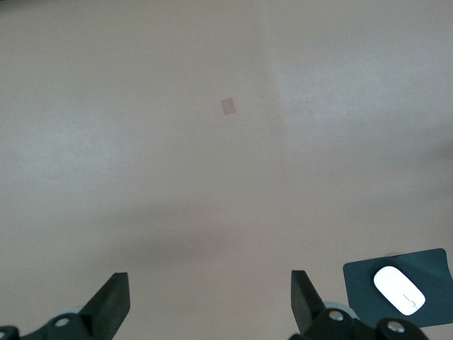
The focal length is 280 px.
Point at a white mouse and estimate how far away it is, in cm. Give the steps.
Pixel: (398, 290)
Opposite edges: (379, 270), (417, 309)
Span in pixels = sqrt((417 - 379)^2 + (309 - 270)^2) = 54 px
Actual span: about 10.8 cm
Depth = focal length * actual span / span in pixels = 280 * 10.8 / 54 = 56.0 cm
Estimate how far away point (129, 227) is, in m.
0.570
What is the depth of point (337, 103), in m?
0.528
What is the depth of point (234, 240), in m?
0.561
